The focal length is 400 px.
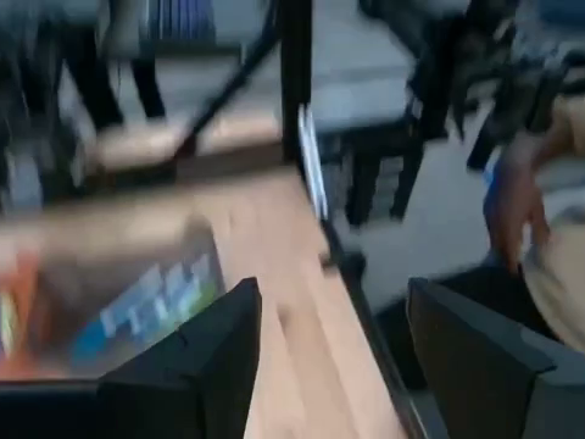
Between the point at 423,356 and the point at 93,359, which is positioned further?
the point at 93,359

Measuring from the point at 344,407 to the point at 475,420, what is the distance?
35.8 centimetres

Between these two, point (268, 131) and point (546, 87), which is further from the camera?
point (268, 131)

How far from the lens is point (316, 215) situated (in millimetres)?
568

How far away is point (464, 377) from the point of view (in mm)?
76

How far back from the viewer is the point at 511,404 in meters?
0.062

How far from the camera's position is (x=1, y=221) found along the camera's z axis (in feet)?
1.846

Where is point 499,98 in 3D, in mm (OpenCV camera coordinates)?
(244, -143, 463)

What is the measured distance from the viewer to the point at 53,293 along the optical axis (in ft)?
1.535

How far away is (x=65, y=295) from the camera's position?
1.563 feet

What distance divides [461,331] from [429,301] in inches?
0.55

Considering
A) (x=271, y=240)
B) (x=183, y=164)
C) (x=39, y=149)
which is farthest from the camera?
(x=183, y=164)

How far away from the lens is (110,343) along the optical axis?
43.1cm

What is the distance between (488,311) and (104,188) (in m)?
0.614

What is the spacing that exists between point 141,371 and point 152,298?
1.447 feet

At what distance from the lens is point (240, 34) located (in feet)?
2.630

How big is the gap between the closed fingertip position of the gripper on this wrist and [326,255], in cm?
41.5

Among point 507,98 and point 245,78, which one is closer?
point 507,98

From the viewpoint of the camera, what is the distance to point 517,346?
0.066 metres

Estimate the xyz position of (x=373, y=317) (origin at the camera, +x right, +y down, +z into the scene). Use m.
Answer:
(0.094, 0.114, 0.456)

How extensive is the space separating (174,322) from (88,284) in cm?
13.1

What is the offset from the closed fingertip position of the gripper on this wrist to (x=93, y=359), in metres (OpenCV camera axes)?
(-0.224, 0.129, 0.310)

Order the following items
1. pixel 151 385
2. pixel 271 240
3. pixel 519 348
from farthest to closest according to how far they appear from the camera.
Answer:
pixel 271 240 > pixel 519 348 > pixel 151 385

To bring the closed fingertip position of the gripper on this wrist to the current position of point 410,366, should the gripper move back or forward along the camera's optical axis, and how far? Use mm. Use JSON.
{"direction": "forward", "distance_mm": 302}

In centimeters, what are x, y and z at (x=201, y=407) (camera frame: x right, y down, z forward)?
(-1.4, 2.9, 6.0)

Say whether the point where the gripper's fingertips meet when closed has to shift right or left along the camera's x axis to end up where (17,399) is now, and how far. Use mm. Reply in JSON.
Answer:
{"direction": "left", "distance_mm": 36}

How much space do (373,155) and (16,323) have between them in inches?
21.42
